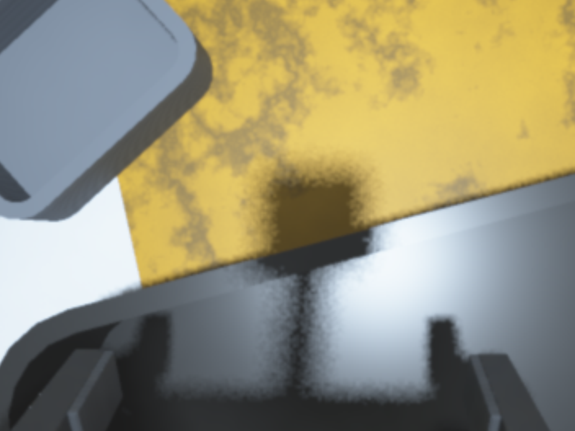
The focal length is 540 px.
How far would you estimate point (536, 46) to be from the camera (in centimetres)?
19.8

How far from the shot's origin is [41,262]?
217mm

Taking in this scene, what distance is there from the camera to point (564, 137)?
19.5 cm

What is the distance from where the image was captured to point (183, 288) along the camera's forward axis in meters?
0.15

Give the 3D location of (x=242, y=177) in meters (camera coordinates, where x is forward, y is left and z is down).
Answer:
(0.209, 0.017, -0.015)

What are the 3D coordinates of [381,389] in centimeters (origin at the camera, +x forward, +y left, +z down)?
(19.6, -3.5, 6.5)

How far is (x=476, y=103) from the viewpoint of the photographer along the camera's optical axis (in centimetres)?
20.0

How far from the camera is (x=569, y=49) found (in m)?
0.20

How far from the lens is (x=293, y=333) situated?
0.660ft

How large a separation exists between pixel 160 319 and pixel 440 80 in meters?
0.14

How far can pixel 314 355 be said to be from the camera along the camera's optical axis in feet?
0.66
